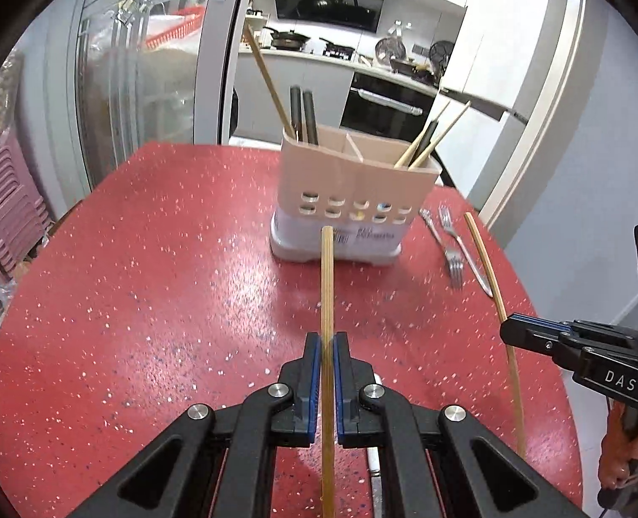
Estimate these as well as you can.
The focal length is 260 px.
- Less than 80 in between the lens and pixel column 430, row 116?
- yep
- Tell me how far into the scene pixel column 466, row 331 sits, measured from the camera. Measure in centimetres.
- I'd say 25.5 cm.
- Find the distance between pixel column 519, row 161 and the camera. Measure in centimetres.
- The depth is 35.6 cm.
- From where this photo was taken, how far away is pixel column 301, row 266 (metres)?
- I'd estimate 0.281 m.
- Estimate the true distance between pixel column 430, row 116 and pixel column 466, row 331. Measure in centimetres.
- About 127.4 cm apart.
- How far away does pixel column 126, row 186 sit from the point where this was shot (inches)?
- About 13.2 in.
